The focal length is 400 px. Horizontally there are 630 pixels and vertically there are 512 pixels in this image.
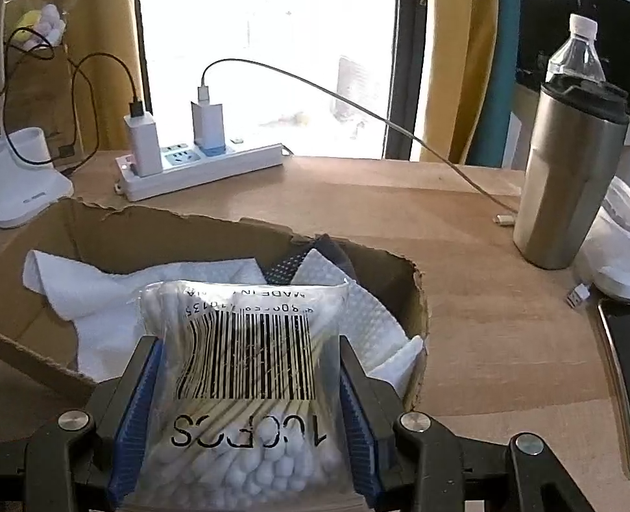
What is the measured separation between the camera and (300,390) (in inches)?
3.95

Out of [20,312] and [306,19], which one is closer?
[20,312]

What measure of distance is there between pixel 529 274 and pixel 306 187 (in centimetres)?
24.8

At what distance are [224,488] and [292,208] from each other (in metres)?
0.328

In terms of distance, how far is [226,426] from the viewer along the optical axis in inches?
3.77

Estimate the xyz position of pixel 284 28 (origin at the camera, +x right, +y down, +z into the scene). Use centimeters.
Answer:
(-10.1, -101.0, 158.2)

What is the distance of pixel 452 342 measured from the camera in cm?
27.1

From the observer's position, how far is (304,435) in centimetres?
9.2

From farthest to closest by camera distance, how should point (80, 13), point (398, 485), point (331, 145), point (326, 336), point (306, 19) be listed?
point (331, 145)
point (306, 19)
point (80, 13)
point (326, 336)
point (398, 485)

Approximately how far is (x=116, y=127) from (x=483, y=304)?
0.517 meters

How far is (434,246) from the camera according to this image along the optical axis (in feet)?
1.175

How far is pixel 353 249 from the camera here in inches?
9.22

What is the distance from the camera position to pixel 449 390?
0.784 ft

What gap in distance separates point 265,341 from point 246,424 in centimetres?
2.4

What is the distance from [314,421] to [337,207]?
32.3 centimetres

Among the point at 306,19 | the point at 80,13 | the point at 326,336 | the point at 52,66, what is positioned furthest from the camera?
the point at 306,19

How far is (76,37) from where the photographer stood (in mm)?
432

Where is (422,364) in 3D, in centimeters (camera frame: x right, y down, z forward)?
(4.9, 4.8, 17.1)

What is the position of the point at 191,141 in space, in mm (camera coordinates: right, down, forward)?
(-146, -138, 451)

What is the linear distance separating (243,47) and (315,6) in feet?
1.382

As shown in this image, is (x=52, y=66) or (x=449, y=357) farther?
(x=52, y=66)

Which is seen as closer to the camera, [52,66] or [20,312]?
[20,312]

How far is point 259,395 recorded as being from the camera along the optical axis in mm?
100
